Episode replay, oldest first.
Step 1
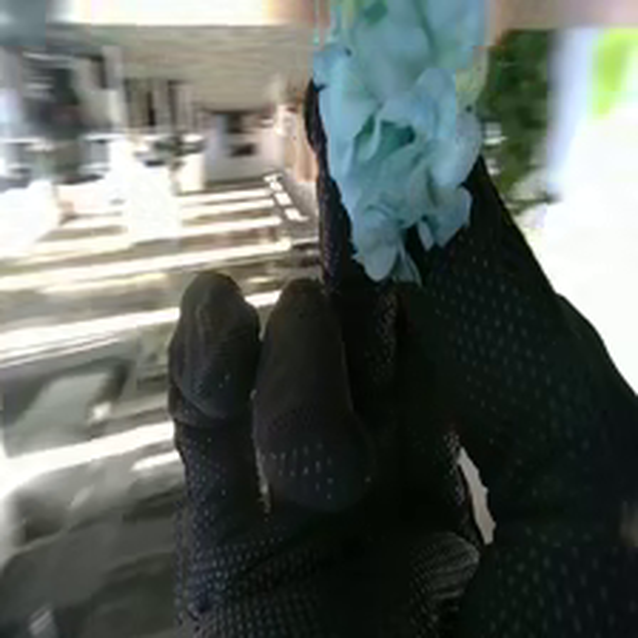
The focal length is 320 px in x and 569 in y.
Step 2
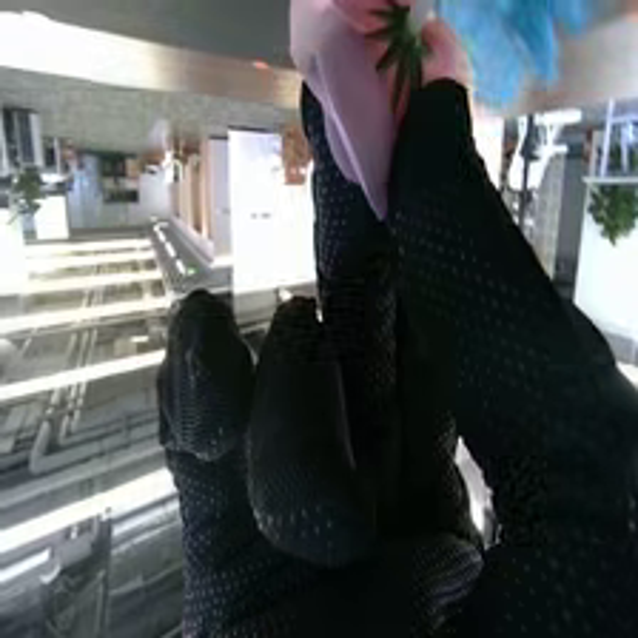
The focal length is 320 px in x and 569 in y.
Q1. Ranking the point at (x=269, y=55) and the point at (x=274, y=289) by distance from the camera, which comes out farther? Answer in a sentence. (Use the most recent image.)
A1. When the point at (x=269, y=55) and the point at (x=274, y=289) are compared by camera distance, the farther is the point at (x=274, y=289).

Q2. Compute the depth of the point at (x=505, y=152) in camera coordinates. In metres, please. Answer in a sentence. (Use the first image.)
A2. The photo places the point at (x=505, y=152) at a depth of 2.07 metres.

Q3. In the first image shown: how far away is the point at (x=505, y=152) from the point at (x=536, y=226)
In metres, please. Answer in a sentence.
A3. The straight-line distance between the point at (x=536, y=226) and the point at (x=505, y=152) is 0.34 metres.

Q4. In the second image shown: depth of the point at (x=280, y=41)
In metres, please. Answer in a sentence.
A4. The point at (x=280, y=41) lies at roughly 0.24 metres from the camera.

